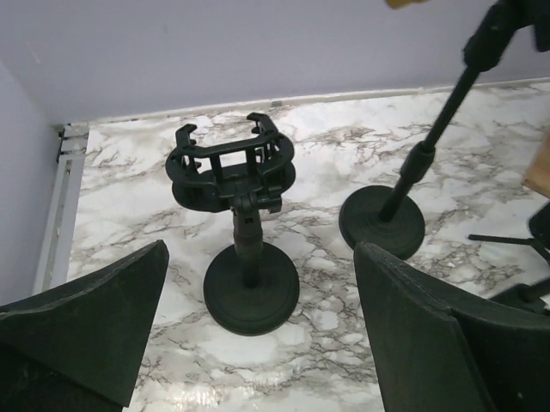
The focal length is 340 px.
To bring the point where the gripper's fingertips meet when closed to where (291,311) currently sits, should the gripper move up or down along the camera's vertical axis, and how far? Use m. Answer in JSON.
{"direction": "down", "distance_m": 0.094}

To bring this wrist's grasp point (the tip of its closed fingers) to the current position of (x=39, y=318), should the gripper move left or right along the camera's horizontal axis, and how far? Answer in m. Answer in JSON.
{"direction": "left", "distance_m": 0.044}

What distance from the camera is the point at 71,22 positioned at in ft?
1.355

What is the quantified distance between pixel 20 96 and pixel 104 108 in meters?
0.106

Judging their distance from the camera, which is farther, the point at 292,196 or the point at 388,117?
the point at 388,117

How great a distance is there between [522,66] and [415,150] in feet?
1.496

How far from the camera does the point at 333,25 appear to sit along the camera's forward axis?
0.476 metres

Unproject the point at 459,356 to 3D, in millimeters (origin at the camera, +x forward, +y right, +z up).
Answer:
(67, 37, -30)

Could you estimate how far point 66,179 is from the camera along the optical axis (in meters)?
0.486

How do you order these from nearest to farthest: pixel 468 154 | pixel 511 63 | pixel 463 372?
pixel 463 372, pixel 468 154, pixel 511 63

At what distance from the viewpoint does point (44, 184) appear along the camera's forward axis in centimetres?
48.2

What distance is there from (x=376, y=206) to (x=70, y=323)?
0.397 metres

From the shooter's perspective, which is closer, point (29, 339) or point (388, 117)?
point (29, 339)

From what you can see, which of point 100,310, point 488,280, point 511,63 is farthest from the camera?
point 511,63

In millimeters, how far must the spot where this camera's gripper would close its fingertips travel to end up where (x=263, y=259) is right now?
248

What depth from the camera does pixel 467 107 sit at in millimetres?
565

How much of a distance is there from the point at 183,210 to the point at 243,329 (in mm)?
176

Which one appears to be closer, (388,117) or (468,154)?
(468,154)

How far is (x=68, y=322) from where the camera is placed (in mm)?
78

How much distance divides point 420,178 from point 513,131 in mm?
327

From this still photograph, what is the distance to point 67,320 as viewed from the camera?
0.077 metres

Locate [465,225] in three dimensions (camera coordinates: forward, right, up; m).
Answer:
(0.445, 0.250, -0.020)

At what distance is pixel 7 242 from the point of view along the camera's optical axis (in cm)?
39.1

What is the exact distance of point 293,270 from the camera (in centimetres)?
39.5

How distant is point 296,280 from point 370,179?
19.0cm

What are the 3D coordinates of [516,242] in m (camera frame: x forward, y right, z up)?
(0.401, 0.288, -0.039)

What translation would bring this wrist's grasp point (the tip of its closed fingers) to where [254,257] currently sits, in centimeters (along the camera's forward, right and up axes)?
(15.2, -1.4, -2.4)
